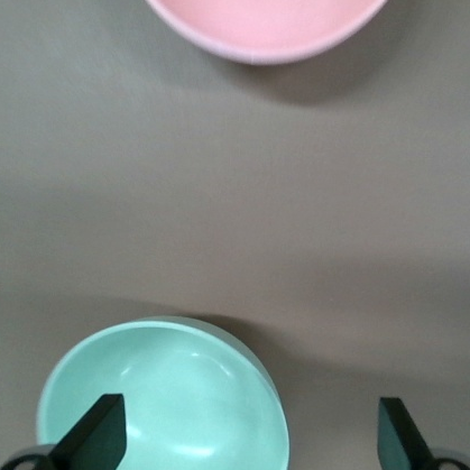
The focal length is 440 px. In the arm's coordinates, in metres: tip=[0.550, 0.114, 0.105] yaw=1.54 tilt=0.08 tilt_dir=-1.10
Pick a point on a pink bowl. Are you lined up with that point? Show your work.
Pink bowl: pixel (248, 19)
Going straight down, the gripper lands at: (276, 319)
Error right in the image ≈ -0.011 m
Error up in the image ≈ 0.167 m
Image right, in the arm's axes = (cos(yaw), sin(yaw)) = (cos(1.54), sin(1.54)) = (0.031, 1.000)
Image up, in the arm's axes = (-sin(yaw), cos(yaw)) = (-1.000, 0.031)
Move = error right * image right + error up * image up = -0.011 * (0.031, 1.000) + 0.167 * (-1.000, 0.031) = (-0.167, -0.006) m
Goal = tip + move = (0.550, 0.114) + (-0.167, -0.006) = (0.383, 0.108) m
Distance to move = sqrt((-0.167)^2 + (-0.006)^2) = 0.167 m
Lined up (within 0.02 m)? 0.167 >= 0.02, so no
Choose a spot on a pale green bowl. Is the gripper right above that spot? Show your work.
Pale green bowl: pixel (208, 436)
Going straight down, the gripper lands at: (276, 319)
Error right in the image ≈ -0.045 m
Error up in the image ≈ -0.078 m
Image right, in the arm's axes = (cos(yaw), sin(yaw)) = (cos(1.54), sin(1.54)) = (0.031, 1.000)
Image up, in the arm's axes = (-sin(yaw), cos(yaw)) = (-1.000, 0.031)
Move = error right * image right + error up * image up = -0.045 * (0.031, 1.000) + (-0.078) * (-1.000, 0.031) = (0.077, -0.047) m
Goal = tip + move = (0.550, 0.114) + (0.077, -0.047) = (0.627, 0.067) m
Distance to move = sqrt(0.077^2 + (-0.047)^2) = 0.090 m
Lined up (within 0.02 m)? 0.090 >= 0.02, so no
